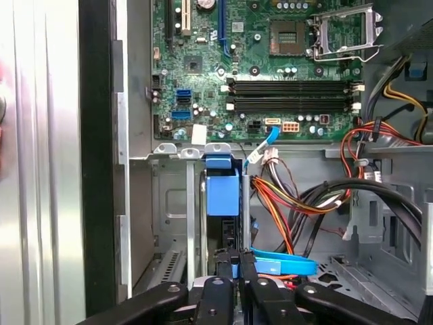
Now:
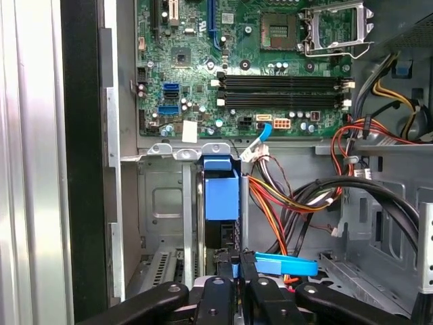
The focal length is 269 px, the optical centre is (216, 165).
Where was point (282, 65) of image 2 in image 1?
[291, 70]
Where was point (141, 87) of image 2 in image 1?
[155, 93]
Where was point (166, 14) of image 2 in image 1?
[179, 25]
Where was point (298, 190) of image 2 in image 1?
[306, 192]
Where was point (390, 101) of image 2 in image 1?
[402, 103]
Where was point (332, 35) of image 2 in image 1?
[341, 40]
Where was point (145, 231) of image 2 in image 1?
[158, 230]
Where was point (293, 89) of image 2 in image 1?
[302, 93]
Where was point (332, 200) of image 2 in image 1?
[340, 202]
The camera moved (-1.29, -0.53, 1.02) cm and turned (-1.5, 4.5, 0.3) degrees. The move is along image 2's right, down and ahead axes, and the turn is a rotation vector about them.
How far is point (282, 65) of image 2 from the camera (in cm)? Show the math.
Match in image 1: (291, 70)
Lens distortion: small
Without the rotation = (291, 70) rotated by (1.5, -4.5, -0.3) degrees = (269, 64)
Parallax in x = 269 - 282 = -13 px
Pixels from centre = 269 - 216 = 53 px
Depth = (focal length * move right - pixels from centre * move ahead) / parallax = (269 * (-1.29) - 53 * 1.02) / (-13) = (-347.01 - 54.06) / (-13) = -401.07 / (-13) = 30.9 cm
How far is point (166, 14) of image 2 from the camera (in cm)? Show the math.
Match in image 1: (179, 25)
Lens distortion: small
Without the rotation = (179, 25) rotated by (1.5, -4.5, -0.3) degrees = (156, 14)
Parallax in x = 156 - 166 = -10 px
Pixels from centre = 156 - 216 = -60 px
Depth = (focal length * move right - pixels from centre * move ahead) / parallax = (269 * (-1.29) - (-60) * 1.02) / (-10) = (-347.01 - (-61.2)) / (-10) = -285.81 / (-10) = 28.6 cm
